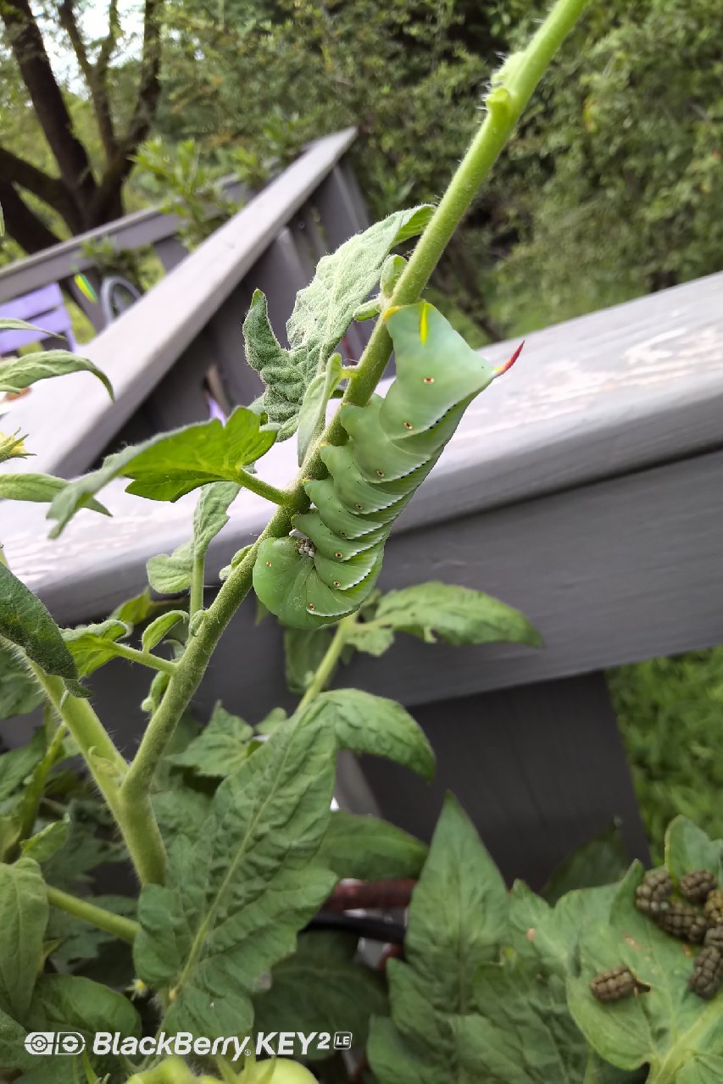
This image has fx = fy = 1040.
[INFO] camera range to the serrated green leaf at (240, 884): 22 cm
[INFO] the fuzzy green stem at (111, 780) observed depth: 22 cm
[INFO] the spot at (651, 412) distance to camera: 24 cm
[INFO] measured distance the fuzzy green stem at (111, 780) to the serrated green leaf at (240, 884): 4 cm
